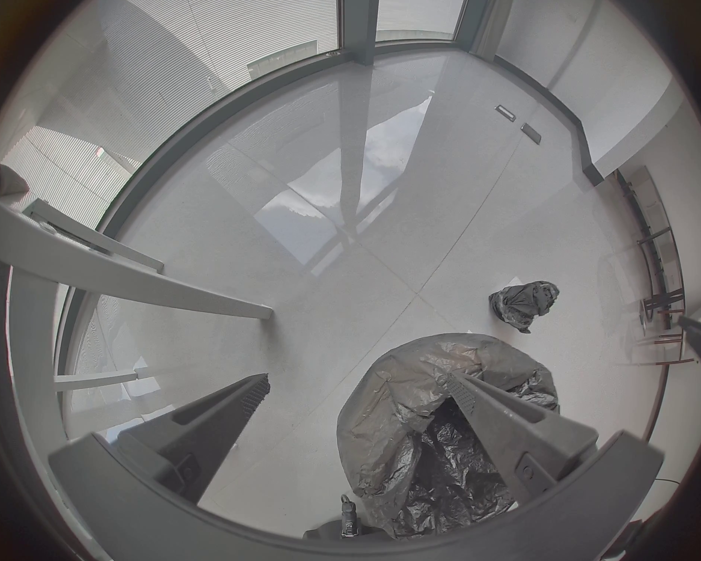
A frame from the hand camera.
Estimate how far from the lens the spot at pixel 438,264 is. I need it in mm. 414 millimeters
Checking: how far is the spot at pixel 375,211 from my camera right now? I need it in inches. 17 inches
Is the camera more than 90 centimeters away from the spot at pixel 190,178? Nope
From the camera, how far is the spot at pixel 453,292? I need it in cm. 40 centimeters
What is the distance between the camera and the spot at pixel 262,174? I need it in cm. 46 centimeters
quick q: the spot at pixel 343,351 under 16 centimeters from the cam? Nope
